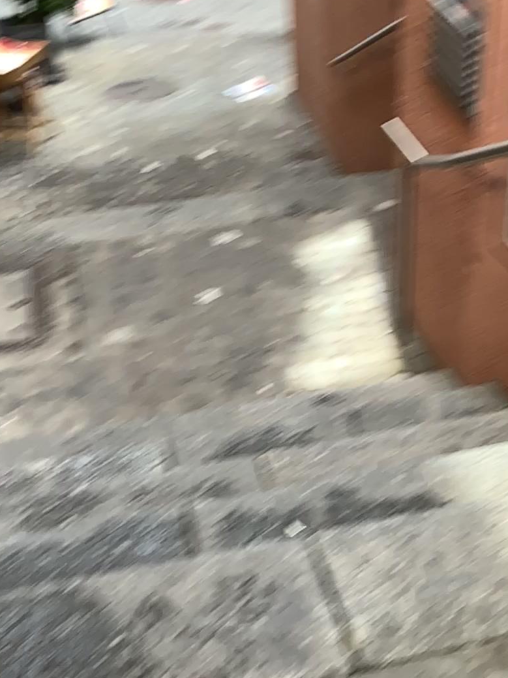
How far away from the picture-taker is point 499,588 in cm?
204

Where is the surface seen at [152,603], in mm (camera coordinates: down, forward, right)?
(532, 2075, -203)

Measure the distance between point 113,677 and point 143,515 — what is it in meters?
0.69

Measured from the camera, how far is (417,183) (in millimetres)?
3562

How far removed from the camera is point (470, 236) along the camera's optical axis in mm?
3474

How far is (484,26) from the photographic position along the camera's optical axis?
9.91ft

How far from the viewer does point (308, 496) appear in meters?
2.57

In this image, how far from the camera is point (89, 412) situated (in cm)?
391

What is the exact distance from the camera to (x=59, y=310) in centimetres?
471

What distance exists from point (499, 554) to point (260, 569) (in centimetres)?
50

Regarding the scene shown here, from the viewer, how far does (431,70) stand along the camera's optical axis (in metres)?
3.35

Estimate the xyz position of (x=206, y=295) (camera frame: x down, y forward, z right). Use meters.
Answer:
(-0.19, 4.72, -0.21)

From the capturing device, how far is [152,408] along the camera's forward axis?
3913 mm

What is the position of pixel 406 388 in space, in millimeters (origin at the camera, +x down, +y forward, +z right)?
(177, 3675, 543)
